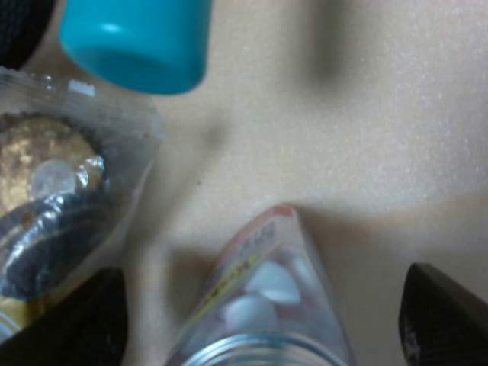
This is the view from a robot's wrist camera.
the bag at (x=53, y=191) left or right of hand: left
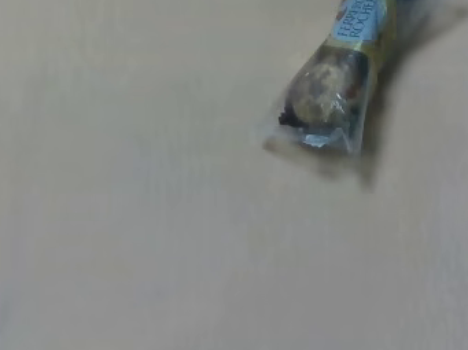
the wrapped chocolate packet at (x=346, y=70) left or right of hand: right
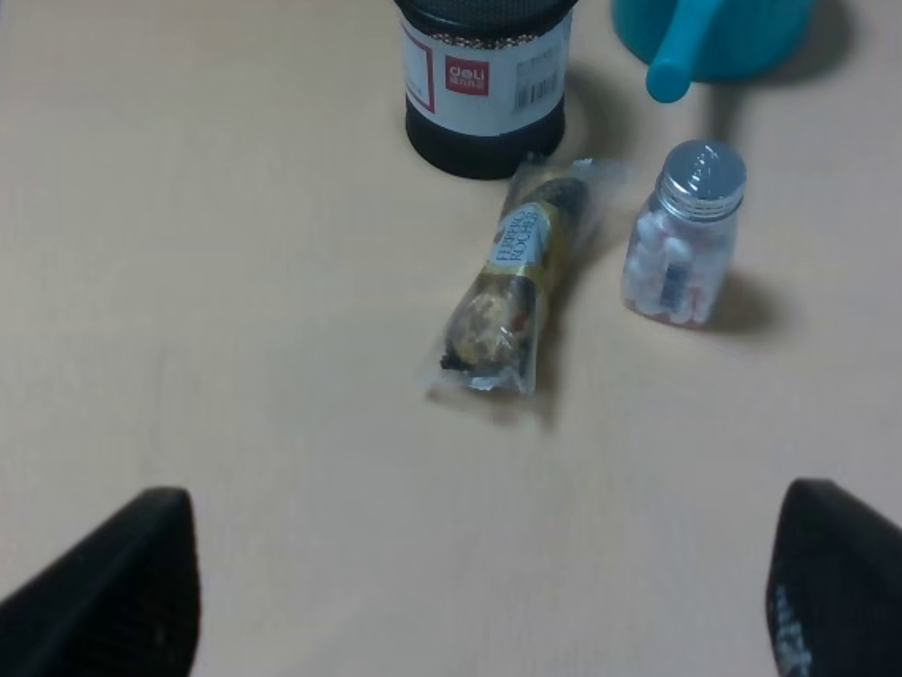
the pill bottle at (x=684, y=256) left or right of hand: right
